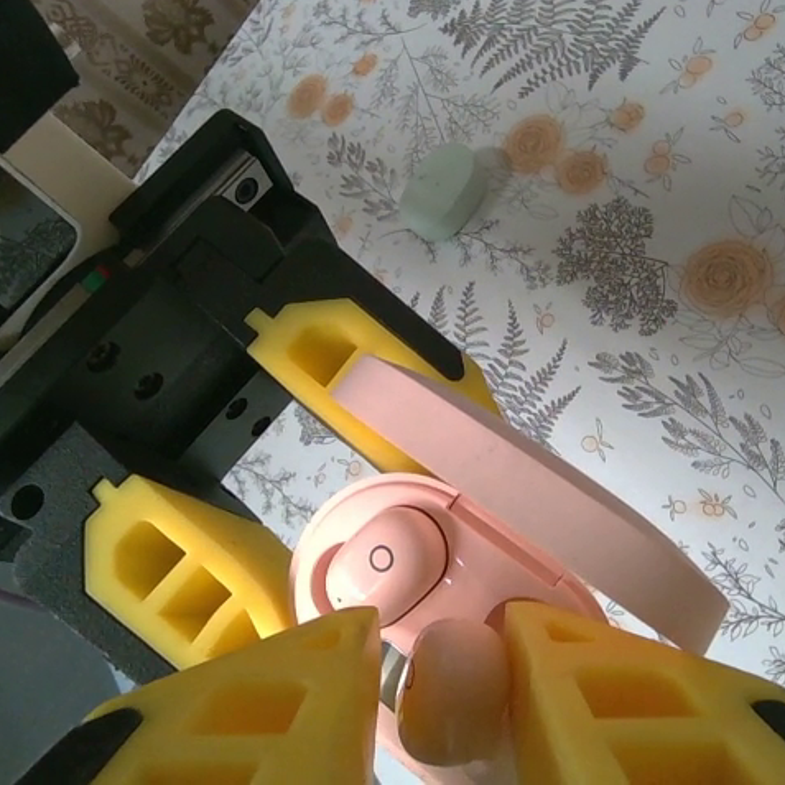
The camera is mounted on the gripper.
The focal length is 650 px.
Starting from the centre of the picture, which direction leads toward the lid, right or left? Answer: right
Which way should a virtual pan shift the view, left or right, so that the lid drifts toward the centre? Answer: right
